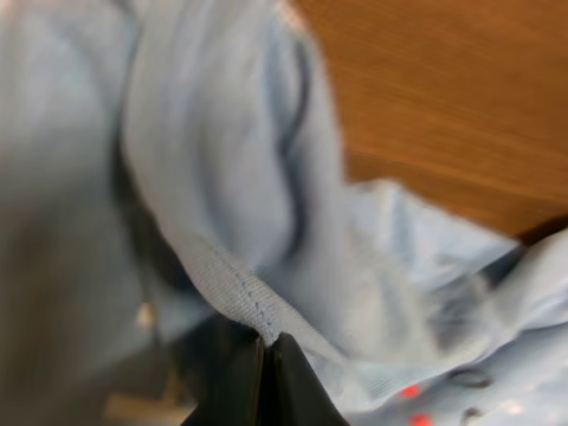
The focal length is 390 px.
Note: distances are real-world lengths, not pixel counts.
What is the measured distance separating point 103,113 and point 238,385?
0.09m

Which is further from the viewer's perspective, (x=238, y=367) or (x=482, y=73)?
(x=482, y=73)

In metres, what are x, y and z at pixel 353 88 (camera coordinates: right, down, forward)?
(0.027, -0.048, 0.150)

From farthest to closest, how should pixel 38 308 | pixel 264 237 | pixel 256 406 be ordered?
pixel 264 237 > pixel 38 308 > pixel 256 406

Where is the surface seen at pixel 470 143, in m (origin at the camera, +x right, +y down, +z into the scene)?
(0.082, -0.031, 0.172)

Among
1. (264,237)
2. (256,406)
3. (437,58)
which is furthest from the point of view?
(437,58)

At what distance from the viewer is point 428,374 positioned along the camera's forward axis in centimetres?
14.2

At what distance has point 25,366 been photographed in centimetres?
9.8

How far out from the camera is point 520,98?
0.626 feet

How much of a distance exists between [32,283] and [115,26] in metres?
0.08

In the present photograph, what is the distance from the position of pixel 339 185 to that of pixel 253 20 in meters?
0.07

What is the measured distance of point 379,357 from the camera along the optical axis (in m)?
0.13

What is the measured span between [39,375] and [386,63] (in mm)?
161

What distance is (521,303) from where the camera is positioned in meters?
0.16

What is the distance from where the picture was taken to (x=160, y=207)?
0.11 metres

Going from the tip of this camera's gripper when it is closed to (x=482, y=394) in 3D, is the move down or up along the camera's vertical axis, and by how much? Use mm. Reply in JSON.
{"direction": "down", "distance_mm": 37}

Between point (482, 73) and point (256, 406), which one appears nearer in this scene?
point (256, 406)

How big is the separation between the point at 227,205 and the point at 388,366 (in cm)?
7.9

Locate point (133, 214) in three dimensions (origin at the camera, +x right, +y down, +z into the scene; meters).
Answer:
(-0.045, 0.001, 0.112)

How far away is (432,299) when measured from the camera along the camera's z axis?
0.500 ft

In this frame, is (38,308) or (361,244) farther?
(361,244)

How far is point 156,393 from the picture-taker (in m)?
0.11

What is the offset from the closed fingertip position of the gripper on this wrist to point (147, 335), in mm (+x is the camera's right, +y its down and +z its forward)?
(-35, 1, 14)

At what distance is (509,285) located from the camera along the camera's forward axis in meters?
0.17

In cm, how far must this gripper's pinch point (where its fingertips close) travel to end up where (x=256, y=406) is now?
3.4

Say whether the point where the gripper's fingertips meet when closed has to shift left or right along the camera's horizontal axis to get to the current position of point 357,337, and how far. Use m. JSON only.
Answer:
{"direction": "right", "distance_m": 0.029}

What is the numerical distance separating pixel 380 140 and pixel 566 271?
0.11m
